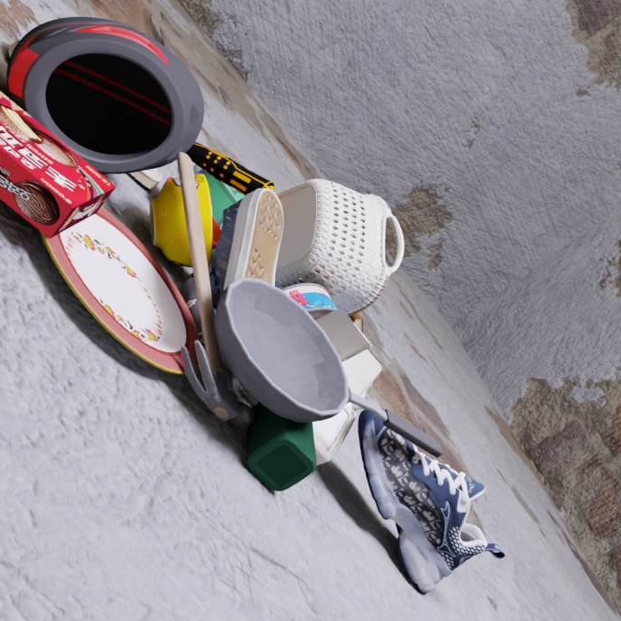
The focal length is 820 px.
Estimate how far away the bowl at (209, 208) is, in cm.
116.8
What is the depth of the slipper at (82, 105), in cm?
108.9
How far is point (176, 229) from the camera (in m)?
0.995
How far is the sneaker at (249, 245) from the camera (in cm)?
100.0
